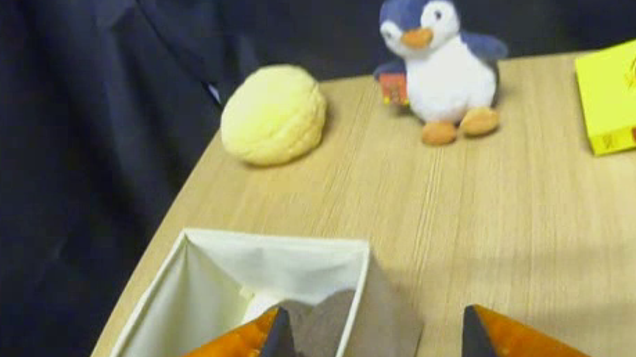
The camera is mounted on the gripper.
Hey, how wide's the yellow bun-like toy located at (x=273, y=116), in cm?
About 14.7 centimetres.
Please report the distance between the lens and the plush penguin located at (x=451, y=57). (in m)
About 0.556 metres.
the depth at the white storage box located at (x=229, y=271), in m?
About 0.413 metres.
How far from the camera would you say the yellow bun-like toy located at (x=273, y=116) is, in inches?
About 24.1 inches.
